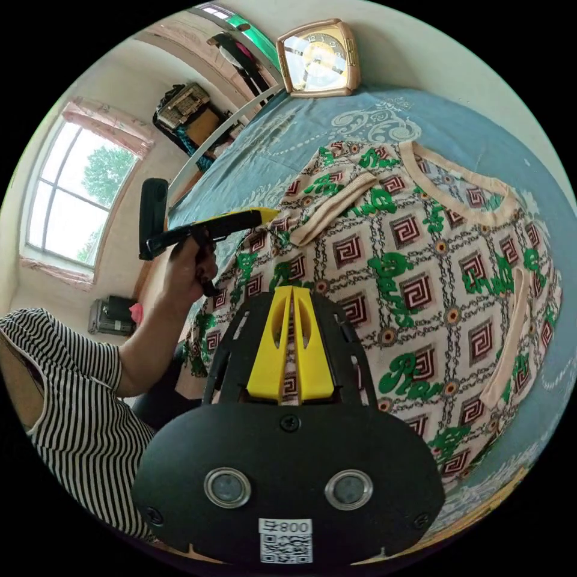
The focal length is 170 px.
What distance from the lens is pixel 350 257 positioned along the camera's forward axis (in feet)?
0.807

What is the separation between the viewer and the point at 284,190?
0.370 metres

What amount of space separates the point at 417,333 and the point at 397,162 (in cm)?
32.4

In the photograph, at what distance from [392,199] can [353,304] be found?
0.197m

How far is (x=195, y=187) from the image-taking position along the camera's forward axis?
0.693m

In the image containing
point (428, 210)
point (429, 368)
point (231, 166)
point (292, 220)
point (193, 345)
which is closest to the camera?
point (429, 368)

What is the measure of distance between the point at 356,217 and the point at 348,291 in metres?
0.129

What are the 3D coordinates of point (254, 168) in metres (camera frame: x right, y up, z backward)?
(-0.122, 0.414, -0.468)

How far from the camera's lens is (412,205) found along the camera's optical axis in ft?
0.697

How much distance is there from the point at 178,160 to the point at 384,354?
3.610 m

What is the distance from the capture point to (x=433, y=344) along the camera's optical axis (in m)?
0.164

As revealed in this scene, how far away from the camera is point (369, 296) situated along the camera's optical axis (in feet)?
0.727

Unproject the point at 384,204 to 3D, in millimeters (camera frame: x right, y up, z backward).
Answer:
(161, 149, -237)

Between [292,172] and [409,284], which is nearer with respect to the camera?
[409,284]

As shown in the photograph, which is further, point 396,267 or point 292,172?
point 292,172

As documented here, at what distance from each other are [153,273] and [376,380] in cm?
396.9

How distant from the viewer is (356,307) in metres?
0.228

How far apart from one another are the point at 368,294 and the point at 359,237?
0.093 meters

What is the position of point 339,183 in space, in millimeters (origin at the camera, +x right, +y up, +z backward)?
(95, 211, -277)

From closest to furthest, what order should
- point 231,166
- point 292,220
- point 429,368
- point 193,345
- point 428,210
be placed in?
point 429,368 < point 428,210 < point 292,220 < point 193,345 < point 231,166

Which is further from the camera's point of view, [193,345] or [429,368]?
[193,345]

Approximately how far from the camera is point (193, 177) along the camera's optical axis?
7.741 ft

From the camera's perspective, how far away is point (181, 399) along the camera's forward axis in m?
0.323
